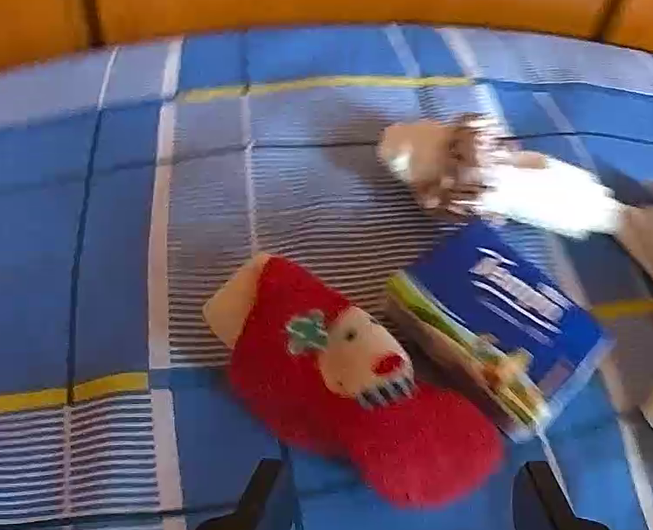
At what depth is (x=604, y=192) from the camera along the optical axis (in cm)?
22.2

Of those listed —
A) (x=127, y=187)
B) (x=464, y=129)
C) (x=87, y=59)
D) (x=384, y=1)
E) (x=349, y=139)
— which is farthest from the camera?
(x=384, y=1)

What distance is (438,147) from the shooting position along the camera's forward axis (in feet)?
0.73

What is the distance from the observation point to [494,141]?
21.8 centimetres

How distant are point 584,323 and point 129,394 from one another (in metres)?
0.17

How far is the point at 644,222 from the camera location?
0.23 metres

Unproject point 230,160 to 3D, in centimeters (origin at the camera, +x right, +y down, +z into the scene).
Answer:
(-4.6, -5.0, 24.9)

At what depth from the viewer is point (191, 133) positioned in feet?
0.85

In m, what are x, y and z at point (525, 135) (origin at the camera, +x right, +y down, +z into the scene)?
(0.106, -0.073, 0.275)

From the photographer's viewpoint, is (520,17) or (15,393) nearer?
(15,393)

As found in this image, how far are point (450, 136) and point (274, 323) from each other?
0.11m

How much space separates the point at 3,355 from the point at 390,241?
169 millimetres

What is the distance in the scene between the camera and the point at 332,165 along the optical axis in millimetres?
251

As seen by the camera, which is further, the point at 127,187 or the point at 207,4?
the point at 207,4

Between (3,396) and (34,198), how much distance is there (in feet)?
0.32

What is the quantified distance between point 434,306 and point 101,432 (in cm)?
12.8

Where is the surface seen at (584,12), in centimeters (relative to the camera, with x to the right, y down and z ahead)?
(19.3, -20.7, 35.6)

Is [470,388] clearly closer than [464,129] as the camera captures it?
Yes

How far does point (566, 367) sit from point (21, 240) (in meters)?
0.23

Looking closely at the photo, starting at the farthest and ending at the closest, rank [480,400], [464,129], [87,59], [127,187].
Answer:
[87,59] > [127,187] > [464,129] > [480,400]

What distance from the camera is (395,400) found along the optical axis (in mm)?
158

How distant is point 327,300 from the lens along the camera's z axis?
0.17 m

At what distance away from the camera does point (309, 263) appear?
0.718 ft
